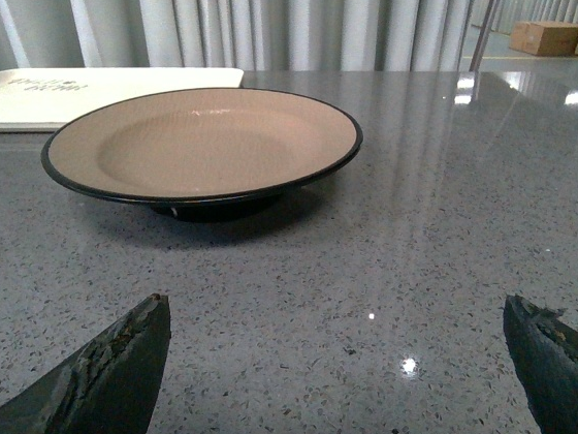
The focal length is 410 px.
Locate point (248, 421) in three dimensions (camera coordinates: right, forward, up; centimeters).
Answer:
(-1.6, 15.7, -7.8)

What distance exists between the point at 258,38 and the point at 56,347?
0.60m

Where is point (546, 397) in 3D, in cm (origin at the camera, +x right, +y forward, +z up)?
(5.4, 8.4, -3.7)

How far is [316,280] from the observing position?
0.23 m

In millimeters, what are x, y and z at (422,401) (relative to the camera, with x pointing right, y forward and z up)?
(54, 164, -74)

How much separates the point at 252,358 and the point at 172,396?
3.6 cm

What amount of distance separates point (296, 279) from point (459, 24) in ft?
2.06

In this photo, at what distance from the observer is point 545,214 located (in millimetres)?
294

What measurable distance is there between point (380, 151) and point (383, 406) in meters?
0.28

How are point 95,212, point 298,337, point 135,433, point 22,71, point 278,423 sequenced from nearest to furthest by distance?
point 135,433 → point 278,423 → point 298,337 → point 95,212 → point 22,71

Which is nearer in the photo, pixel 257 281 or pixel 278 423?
pixel 278 423

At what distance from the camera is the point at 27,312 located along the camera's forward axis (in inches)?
8.20

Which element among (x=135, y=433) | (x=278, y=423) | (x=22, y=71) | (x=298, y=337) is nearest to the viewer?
(x=135, y=433)

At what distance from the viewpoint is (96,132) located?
1.033ft

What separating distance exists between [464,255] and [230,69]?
1.763 feet

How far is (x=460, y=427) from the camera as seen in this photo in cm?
15.5

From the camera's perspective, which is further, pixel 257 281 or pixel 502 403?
pixel 257 281

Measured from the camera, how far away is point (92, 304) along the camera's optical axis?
0.21 meters

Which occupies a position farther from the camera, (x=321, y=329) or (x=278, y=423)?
(x=321, y=329)

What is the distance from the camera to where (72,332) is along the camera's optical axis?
0.20 m

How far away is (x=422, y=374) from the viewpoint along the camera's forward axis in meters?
0.17

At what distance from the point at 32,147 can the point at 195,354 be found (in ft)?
1.08

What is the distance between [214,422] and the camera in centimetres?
15.6
